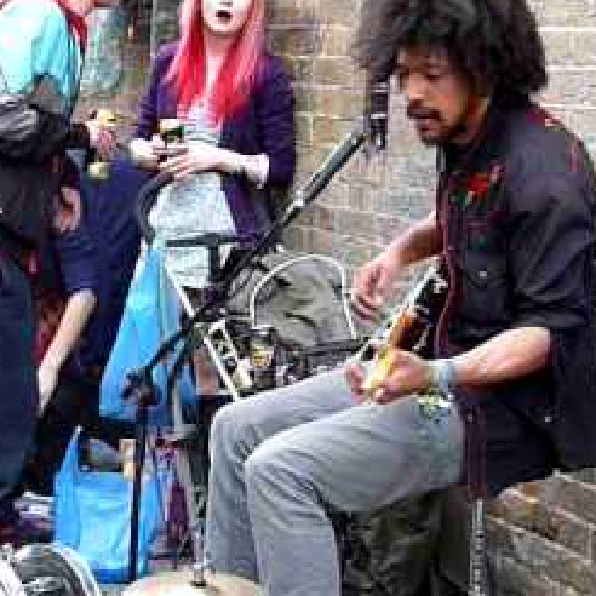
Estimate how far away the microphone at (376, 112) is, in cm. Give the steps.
Edges: (378, 82), (375, 151)
Physical size across the view ≈ 21.1 cm
Size in the image = √((378 - 375)² + (151 - 82)²) = 69 px
Focal length ≈ 1800 px
Depth = focal length × physical size / size in the image = 1800 × 21.1 / 69 = 550.4 cm
